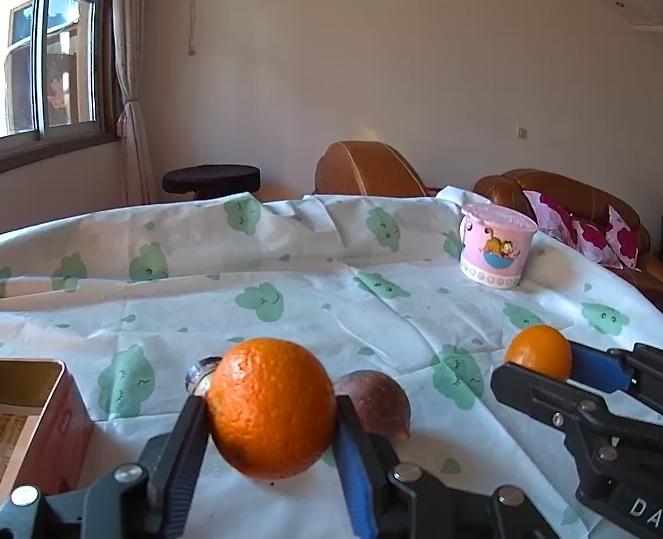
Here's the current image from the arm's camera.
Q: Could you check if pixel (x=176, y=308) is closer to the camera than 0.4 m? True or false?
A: True.
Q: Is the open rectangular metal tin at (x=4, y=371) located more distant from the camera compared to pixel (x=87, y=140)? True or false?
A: False.
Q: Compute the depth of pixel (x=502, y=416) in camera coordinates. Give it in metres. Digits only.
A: 0.213
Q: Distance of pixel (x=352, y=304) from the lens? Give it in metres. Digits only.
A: 0.330
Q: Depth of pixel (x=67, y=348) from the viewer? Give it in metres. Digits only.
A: 0.220
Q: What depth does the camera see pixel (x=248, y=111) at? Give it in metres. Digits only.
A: 2.252
